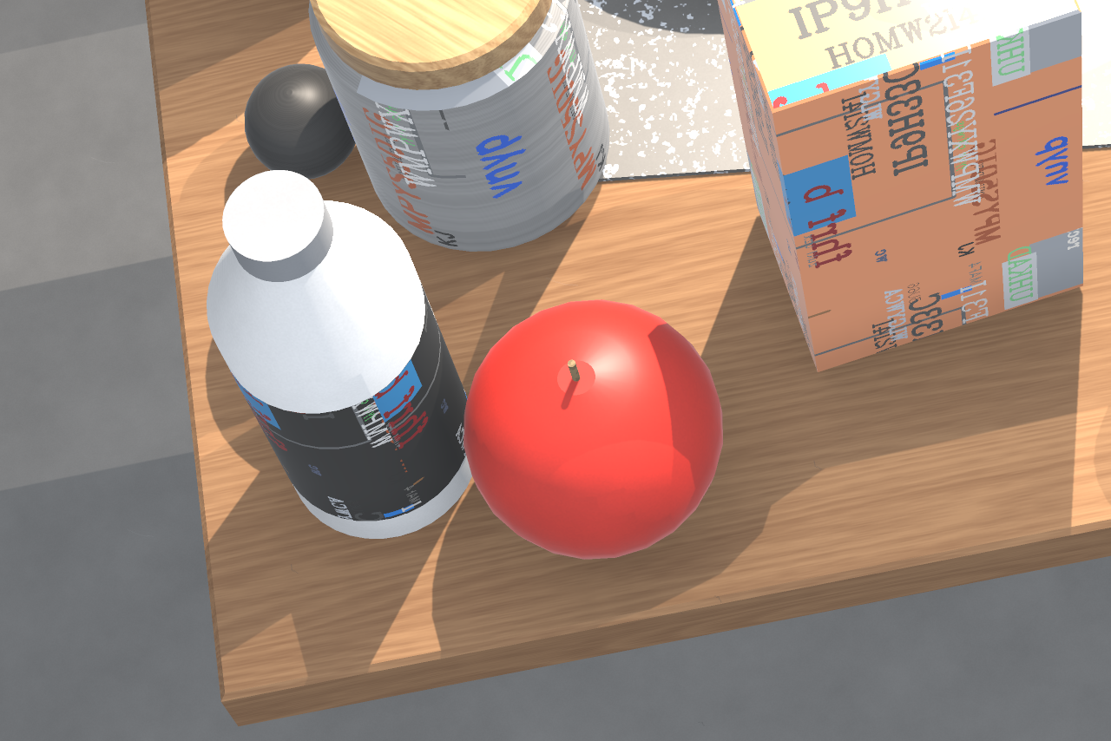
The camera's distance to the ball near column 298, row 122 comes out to 1102 mm.
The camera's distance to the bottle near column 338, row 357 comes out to 964 mm.
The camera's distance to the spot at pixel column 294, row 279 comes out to 947 mm.
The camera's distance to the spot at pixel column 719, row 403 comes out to 1029 mm.
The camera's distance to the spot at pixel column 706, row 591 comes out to 1046 mm.
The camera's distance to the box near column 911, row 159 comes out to 964 mm.
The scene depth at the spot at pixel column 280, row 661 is 1057 mm.
